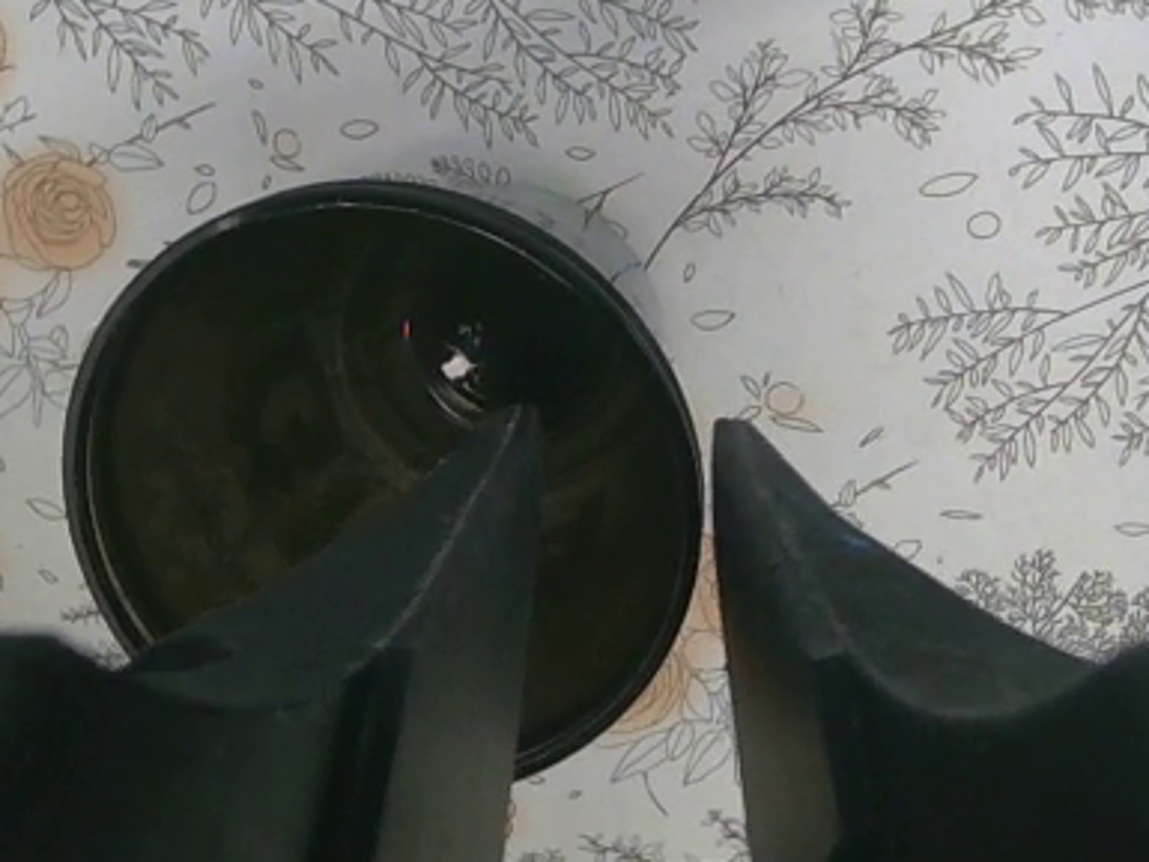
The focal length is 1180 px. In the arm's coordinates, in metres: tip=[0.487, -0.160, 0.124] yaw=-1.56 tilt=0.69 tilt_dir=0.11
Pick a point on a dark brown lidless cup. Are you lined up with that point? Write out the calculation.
Dark brown lidless cup: at (407, 347)
Where the gripper would land if lowered vertically: (666, 294)
Offset right in the picture ≈ -0.042 m
Offset up in the picture ≈ -0.001 m
Picture right, in the arm's axes = (cos(yaw), sin(yaw)) = (cos(-1.56), sin(-1.56)) = (0.011, -1.000)
Picture up, in the arm's axes = (-sin(yaw), cos(yaw)) = (1.000, 0.011)
Move = offset right · picture right + offset up · picture up = -0.042 · (0.011, -1.000) + (-0.001) · (1.000, 0.011) = (-0.001, 0.042) m
New position = tip + move = (0.487, -0.160) + (-0.001, 0.042) = (0.486, -0.118) m
Distance to move = √((-0.001)² + 0.042²) = 0.042 m
Lined up (within 0.02 m)? 0.042 ≥ 0.02, so no
